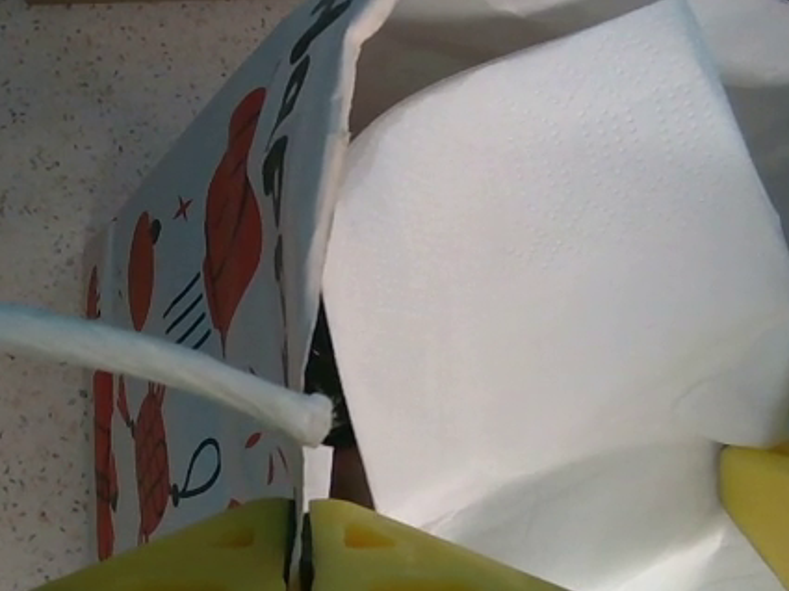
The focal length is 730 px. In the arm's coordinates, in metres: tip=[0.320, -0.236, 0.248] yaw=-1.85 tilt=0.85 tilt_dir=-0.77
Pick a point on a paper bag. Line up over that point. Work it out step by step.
Paper bag: at (188, 290)
Spot straight below the gripper: (31, 479)
Offset right in the picture ≈ -0.001 m
Offset up in the picture ≈ 0.041 m
Picture right, in the arm's axes = (cos(yaw), sin(yaw)) = (cos(-1.85), sin(-1.85)) = (-0.276, -0.961)
Picture up, in the arm's axes = (-sin(yaw), cos(yaw)) = (0.961, -0.276)
Move = offset right × picture right + offset up × picture up = -0.001 × (-0.276, -0.961) + 0.041 × (0.961, -0.276) = (0.040, -0.010) m
Target = tip + move = (0.320, -0.236) + (0.040, -0.010) = (0.360, -0.246) m
Distance to move = √(0.040² + (-0.010)²) = 0.041 m
Lined up before moving (within 0.02 m)? 0.041 ≥ 0.02, so no
